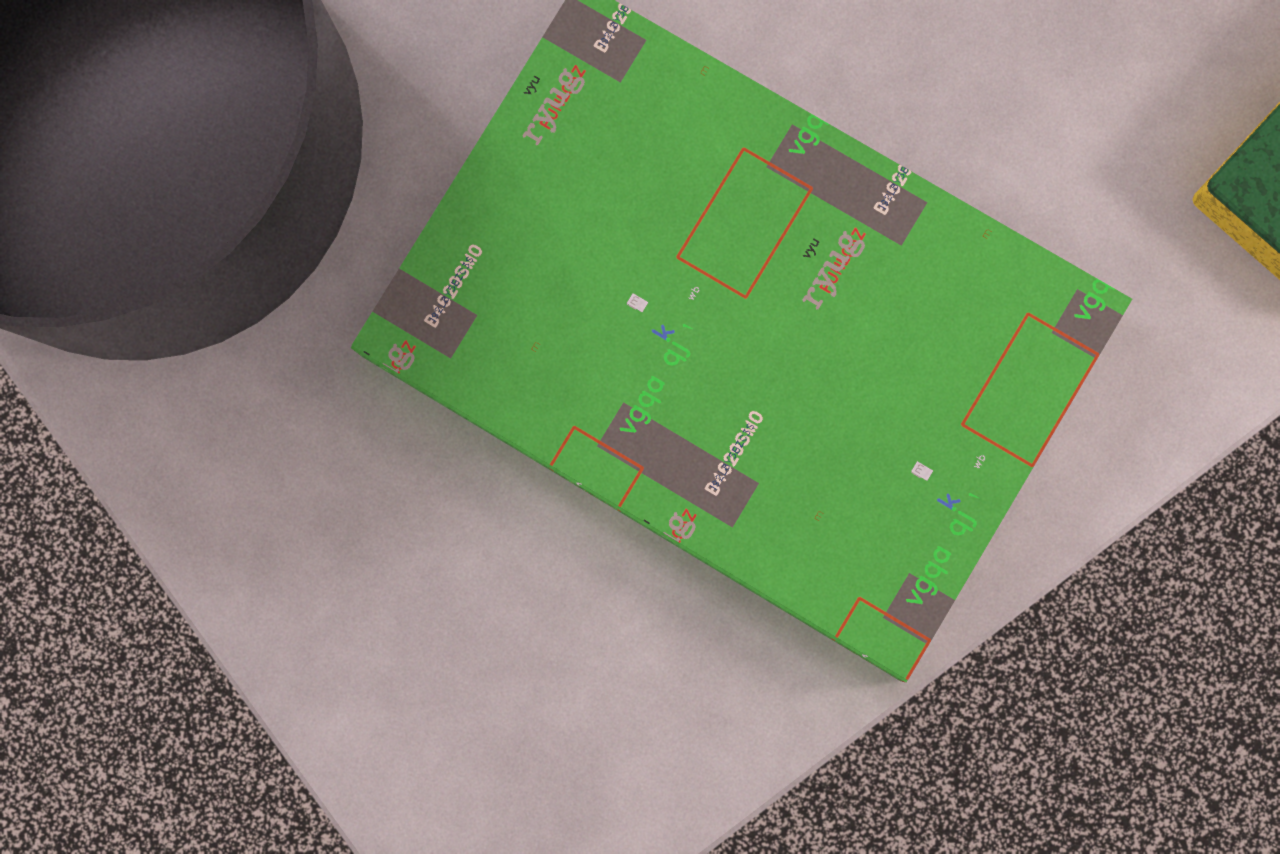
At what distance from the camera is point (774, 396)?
69.0cm

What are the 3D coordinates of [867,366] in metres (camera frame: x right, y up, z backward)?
(0.078, 0.021, -0.690)

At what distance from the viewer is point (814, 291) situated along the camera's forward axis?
27.30 inches

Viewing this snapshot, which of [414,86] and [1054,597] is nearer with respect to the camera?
[414,86]

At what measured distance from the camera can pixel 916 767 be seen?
4.681 ft

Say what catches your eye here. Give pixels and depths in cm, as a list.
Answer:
- book [742,329]: 69.3 cm

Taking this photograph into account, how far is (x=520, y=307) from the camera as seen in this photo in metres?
0.697

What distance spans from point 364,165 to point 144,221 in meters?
0.082

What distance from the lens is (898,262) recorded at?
69.3cm

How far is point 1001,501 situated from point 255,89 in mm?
304

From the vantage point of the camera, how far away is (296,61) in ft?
2.395

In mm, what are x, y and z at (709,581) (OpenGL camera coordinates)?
(24, -54, -709)

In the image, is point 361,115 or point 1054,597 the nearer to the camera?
point 361,115

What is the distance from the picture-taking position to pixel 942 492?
68.5 centimetres

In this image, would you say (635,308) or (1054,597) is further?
(1054,597)

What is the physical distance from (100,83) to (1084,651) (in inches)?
35.87

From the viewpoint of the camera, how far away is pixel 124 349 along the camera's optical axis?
693 millimetres

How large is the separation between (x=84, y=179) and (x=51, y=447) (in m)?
0.788
